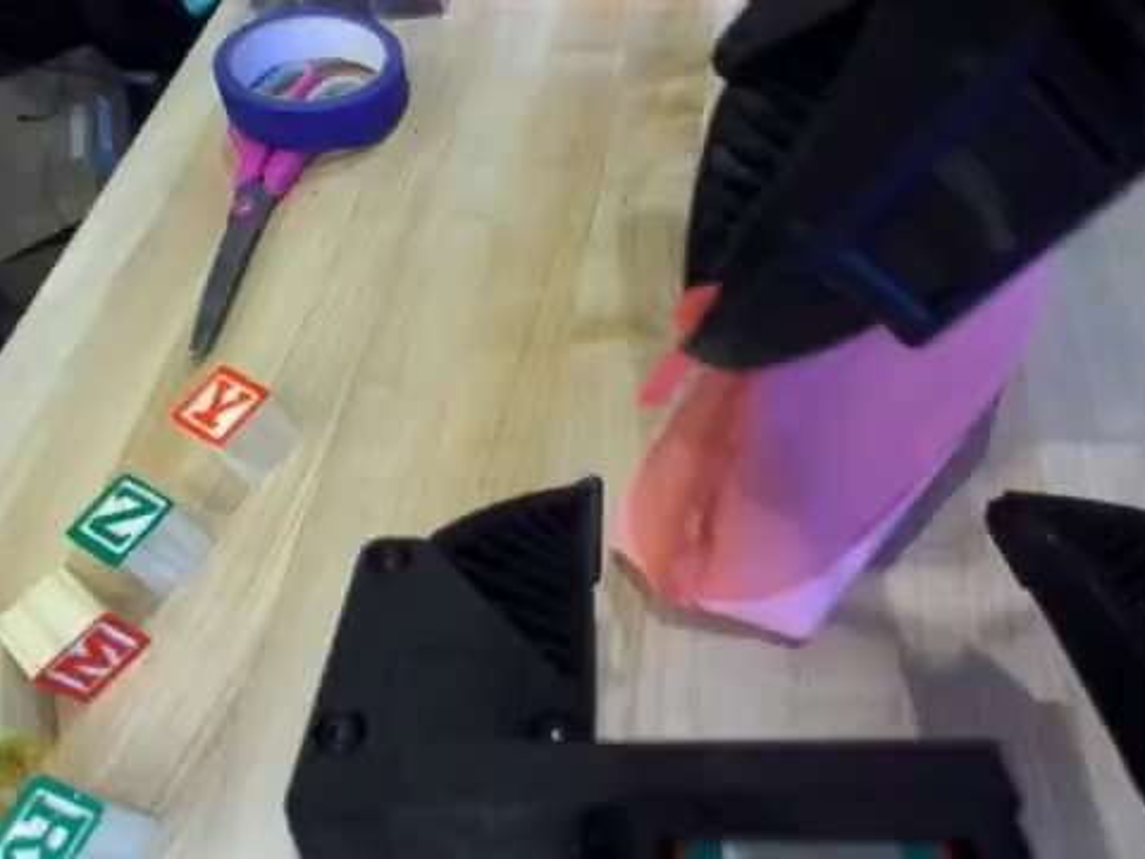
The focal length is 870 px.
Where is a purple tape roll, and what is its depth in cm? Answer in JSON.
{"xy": [347, 120], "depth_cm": 44.2}
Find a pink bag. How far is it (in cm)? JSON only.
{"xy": [754, 538], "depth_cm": 26.7}
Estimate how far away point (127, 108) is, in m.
1.953
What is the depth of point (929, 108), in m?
0.137
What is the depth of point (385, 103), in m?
0.453
